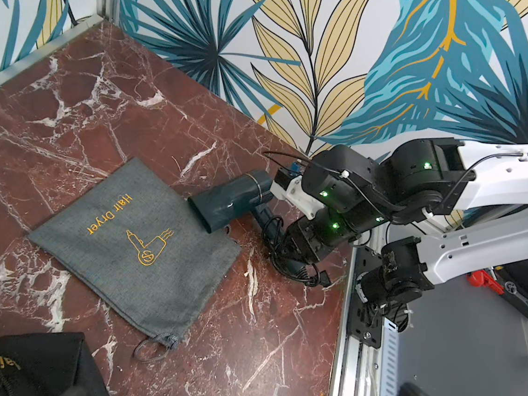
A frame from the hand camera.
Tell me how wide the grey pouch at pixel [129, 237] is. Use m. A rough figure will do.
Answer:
0.25
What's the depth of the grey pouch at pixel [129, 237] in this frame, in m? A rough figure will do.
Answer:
0.49
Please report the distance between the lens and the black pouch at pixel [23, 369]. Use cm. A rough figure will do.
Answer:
29
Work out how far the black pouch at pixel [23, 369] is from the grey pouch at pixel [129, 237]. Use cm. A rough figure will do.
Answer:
22
